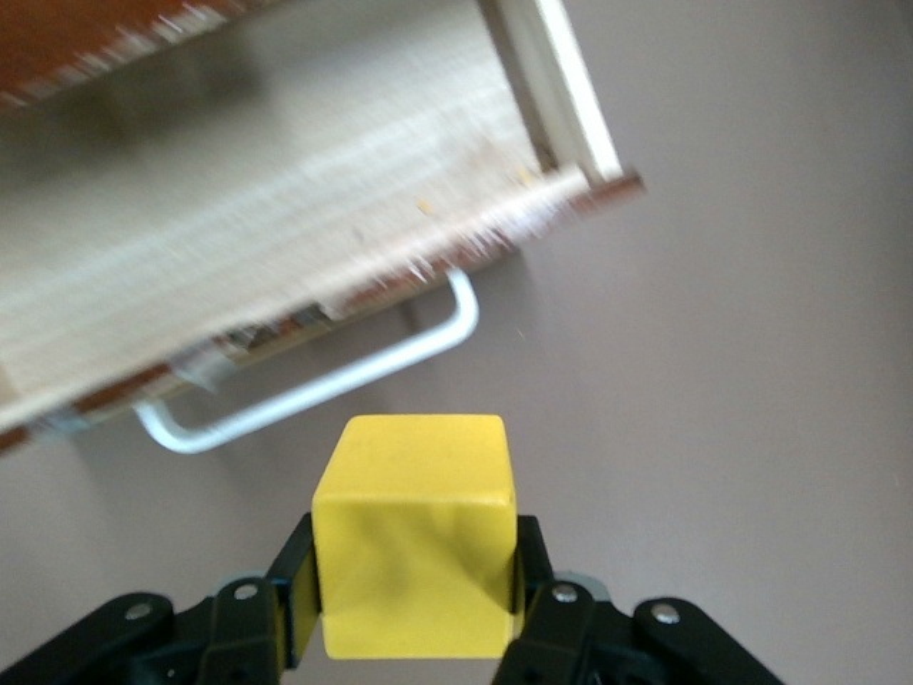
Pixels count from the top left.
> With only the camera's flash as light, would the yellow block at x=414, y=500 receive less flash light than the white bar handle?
no
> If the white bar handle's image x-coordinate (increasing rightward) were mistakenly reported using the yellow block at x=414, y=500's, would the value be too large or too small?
too large
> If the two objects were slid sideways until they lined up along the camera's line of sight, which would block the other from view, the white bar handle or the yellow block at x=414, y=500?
the yellow block
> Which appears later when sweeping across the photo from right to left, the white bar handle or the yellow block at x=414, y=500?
the white bar handle
